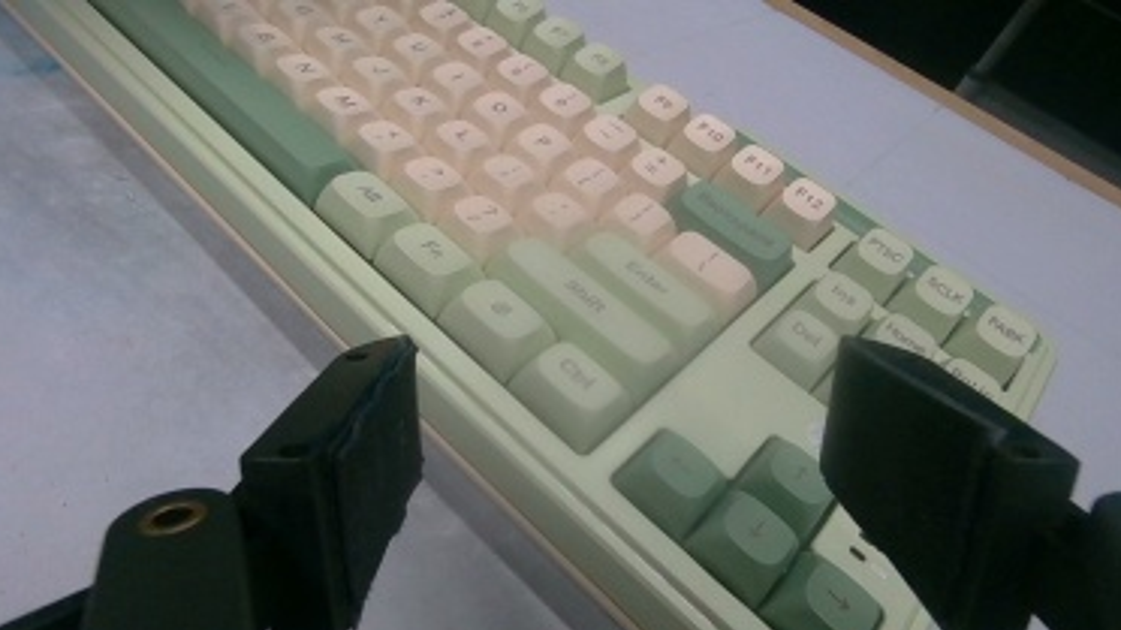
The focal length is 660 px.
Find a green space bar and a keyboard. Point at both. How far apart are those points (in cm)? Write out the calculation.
Green space bar: at (245, 103), depth ≈ 17.3 cm
Keyboard: at (495, 200), depth ≈ 17.6 cm
Difference in the image plane ≈ 7.1 cm
Depth difference = 17.6 − 17.3 = 0.3 cm
Straight-line distance = √(difference in the image plane² + depth difference²) = √(7.1² + 0.3²) = 7.1 cm
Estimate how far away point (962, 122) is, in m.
0.373
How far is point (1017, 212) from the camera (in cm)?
31.6
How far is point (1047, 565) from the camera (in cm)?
6.8
